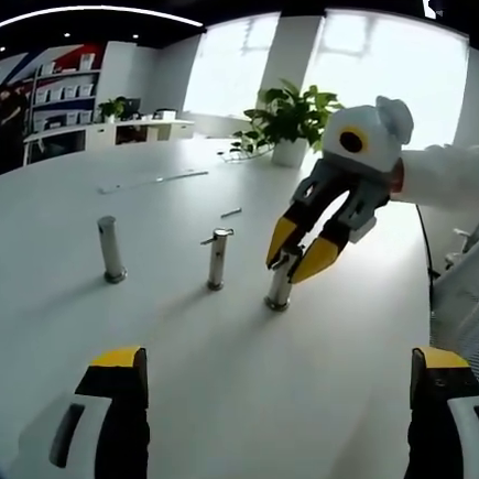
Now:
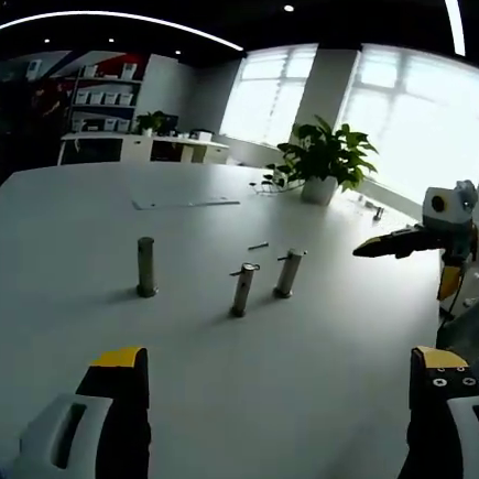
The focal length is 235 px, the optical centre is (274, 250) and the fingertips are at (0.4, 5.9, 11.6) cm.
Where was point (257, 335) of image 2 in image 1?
[238, 308]
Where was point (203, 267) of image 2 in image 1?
[173, 242]
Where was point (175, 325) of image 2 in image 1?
[149, 308]
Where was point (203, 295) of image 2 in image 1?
[175, 272]
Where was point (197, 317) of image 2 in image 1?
[171, 296]
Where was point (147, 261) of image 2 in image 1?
[110, 243]
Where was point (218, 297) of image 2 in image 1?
[192, 272]
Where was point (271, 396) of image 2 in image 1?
[264, 376]
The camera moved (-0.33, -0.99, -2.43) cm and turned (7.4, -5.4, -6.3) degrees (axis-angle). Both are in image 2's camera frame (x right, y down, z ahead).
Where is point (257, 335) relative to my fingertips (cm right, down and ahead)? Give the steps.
In image 1: (238, 308)
Lens distortion: small
Without the rotation = (238, 308) rotated by (-7.4, 5.4, 6.3) degrees = (251, 337)
Disparity in x = 251 - 257 = -6 px, too small to triangulate
Estimated depth ~ 23.6 cm
Right of the camera ~ -1.8 cm
Down from the camera ~ 9.0 cm
From the fingertips = (right, down, depth) - fingertips = (-1.8, 9.0, 23.6) - (0.4, 5.9, 11.6) = (-2.2, 3.1, 12.0) cm
Between the fingers? no
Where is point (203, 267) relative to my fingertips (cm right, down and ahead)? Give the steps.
In image 1: (173, 242)
Lens distortion: small
Without the rotation = (173, 242) rotated by (-7.4, 5.4, 6.3) degrees = (198, 263)
Disparity in x = 198 - 203 = -5 px, too small to triangulate
Estimated depth ~ 31.9 cm
Right of the camera ~ -10.1 cm
Down from the camera ~ 2.3 cm
From the fingertips = (right, down, depth) - fingertips = (-10.1, 2.3, 31.9) - (0.4, 5.9, 11.6) = (-10.5, -3.6, 20.3) cm
Between the fingers? no
